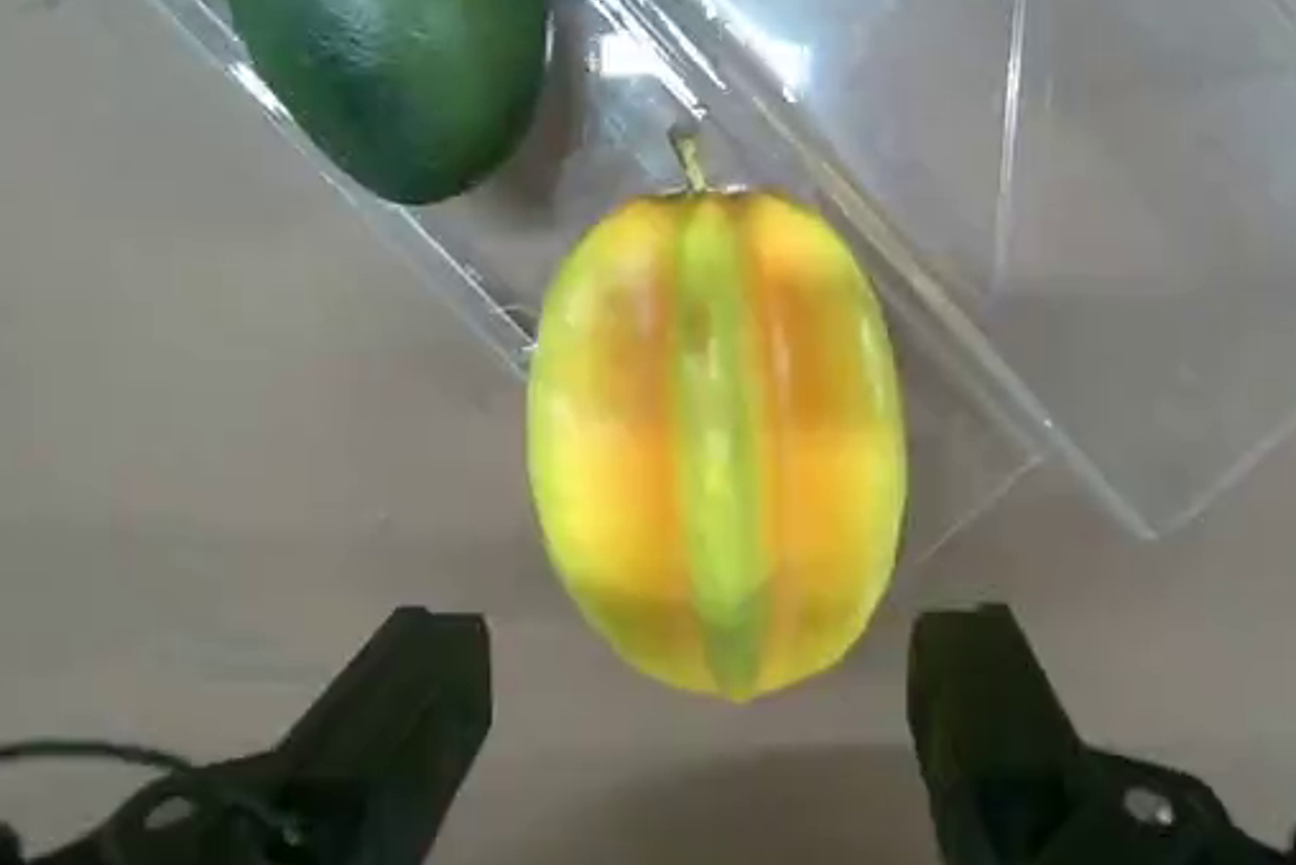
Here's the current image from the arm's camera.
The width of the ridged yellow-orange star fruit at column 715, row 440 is three inches.
